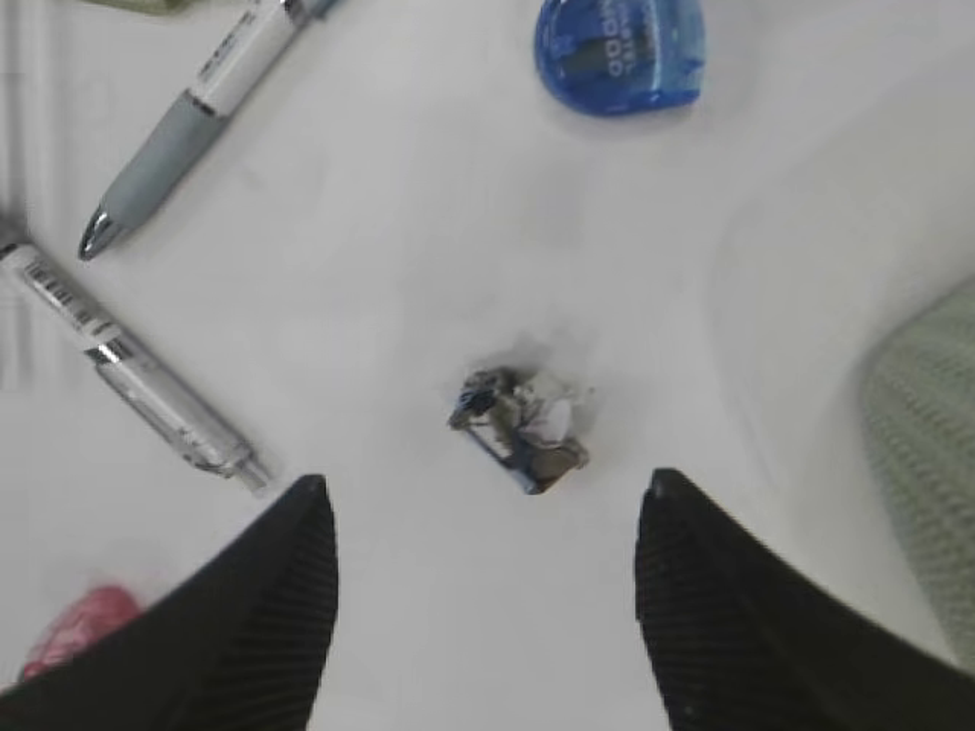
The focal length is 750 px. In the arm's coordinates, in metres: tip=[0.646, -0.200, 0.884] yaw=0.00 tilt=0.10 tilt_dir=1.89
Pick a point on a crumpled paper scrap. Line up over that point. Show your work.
Crumpled paper scrap: at (521, 422)
Where the gripper would land: (487, 318)
Error right in the image ≈ 0.009 m
Error up in the image ≈ -0.022 m
Image right, in the arm's axes = (cos(yaw), sin(yaw)) = (cos(0.00), sin(0.00)) = (1.000, 0.000)
Image up, in the arm's axes = (-sin(yaw), cos(yaw)) = (0.000, 1.000)
Move = error right · image right + error up · image up = 0.009 · (1.000, 0.000) + (-0.022) · (0.000, 1.000) = (0.009, -0.022) m
Target = tip + move = (0.646, -0.200) + (0.009, -0.022) = (0.655, -0.222) m
Distance to move = √(0.009² + (-0.022)²) = 0.024 m
Lined up to begin with (within 0.02 m)? 0.024 ≥ 0.02, so no
